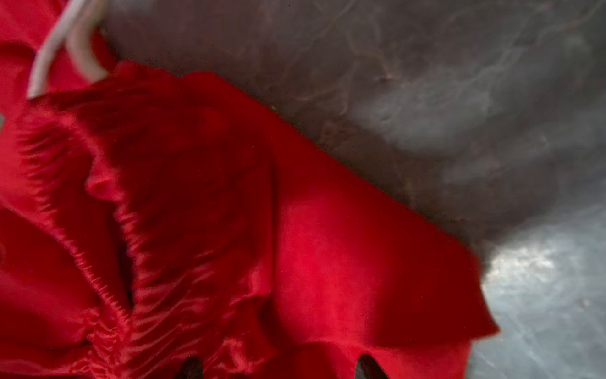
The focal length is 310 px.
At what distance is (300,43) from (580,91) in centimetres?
8.4

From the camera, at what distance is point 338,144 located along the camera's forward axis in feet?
0.41

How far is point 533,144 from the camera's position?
0.10 m

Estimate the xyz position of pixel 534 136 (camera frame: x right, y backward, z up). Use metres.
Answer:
(0.067, -0.098, 0.014)

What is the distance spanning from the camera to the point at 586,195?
0.10 metres

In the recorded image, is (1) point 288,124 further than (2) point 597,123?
Yes

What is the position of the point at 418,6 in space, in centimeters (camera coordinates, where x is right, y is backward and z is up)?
(3.4, -9.9, 5.2)

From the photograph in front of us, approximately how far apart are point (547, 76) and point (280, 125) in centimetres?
8.3

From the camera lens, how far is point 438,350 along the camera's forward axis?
0.362 ft

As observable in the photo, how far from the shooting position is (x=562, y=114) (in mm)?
93

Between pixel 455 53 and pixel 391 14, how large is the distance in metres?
0.02

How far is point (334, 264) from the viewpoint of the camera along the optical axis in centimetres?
11.4

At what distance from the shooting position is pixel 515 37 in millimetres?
92

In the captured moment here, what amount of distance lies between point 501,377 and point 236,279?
0.11 m

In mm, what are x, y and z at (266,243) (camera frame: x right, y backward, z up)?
(-15, -119, -20)

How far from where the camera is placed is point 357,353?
12.0 centimetres

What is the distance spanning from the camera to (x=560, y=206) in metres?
0.10

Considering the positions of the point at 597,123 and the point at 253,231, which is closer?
the point at 597,123

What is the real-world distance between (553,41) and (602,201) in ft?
0.15

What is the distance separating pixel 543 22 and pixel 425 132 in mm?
38

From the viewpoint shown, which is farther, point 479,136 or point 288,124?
point 288,124
